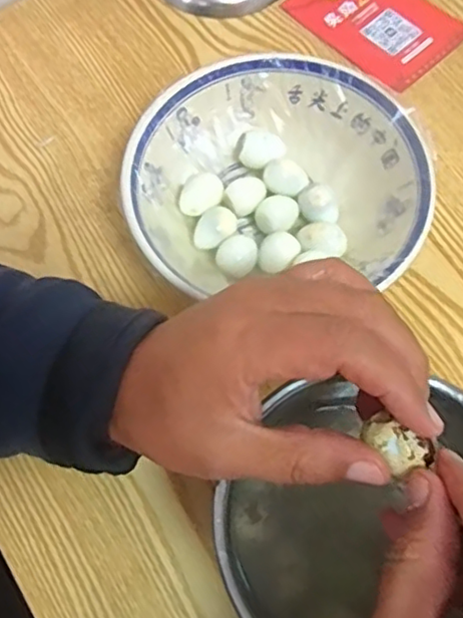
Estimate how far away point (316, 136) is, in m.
0.355
